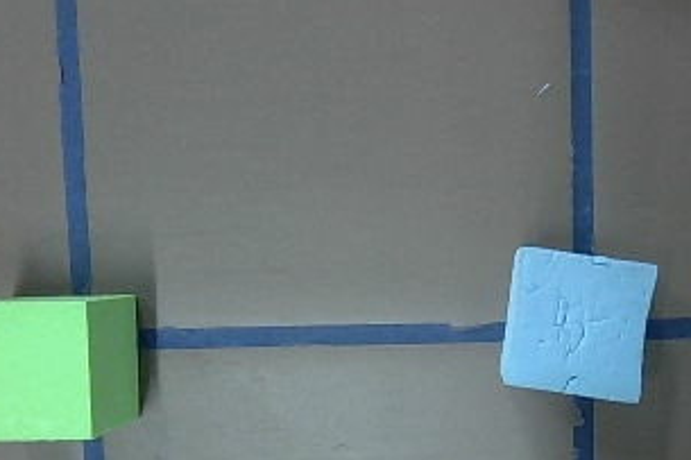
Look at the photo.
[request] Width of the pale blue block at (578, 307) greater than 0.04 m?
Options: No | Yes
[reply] Yes
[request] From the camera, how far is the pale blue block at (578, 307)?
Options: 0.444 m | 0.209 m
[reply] 0.444 m
